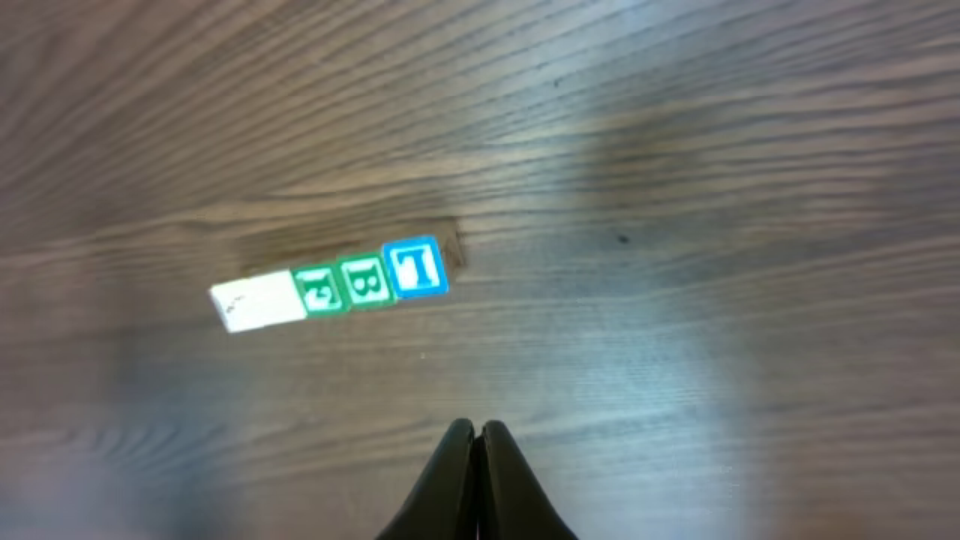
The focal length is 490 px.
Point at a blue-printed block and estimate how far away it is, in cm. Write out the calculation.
Position in the image: (411, 255)
Edges: (408, 238), (422, 296)
Apparent span = sqrt((422 - 408)**2 + (296 - 238)**2) = 60 px
True span ~ 3.1 cm
Distance = focal length * true span / apparent span = 490 * 3.1 / 60 = 25.3 cm
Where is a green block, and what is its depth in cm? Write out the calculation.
Position in the image: (362, 269)
Edges: (357, 255), (373, 306)
Apparent span = sqrt((373 - 357)**2 + (306 - 255)**2) = 53 px
True span ~ 2.9 cm
Distance = focal length * true span / apparent span = 490 * 2.9 / 53 = 26.8 cm
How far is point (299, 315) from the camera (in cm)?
27.6
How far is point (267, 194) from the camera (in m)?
0.29
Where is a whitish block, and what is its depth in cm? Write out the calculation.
Position in the image: (258, 302)
Edges: (253, 278), (263, 326)
Apparent span = sqrt((263 - 253)**2 + (326 - 278)**2) = 49 px
True span ~ 3.0 cm
Distance = focal length * true span / apparent span = 490 * 3.0 / 49 = 30.0 cm
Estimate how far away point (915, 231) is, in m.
0.21
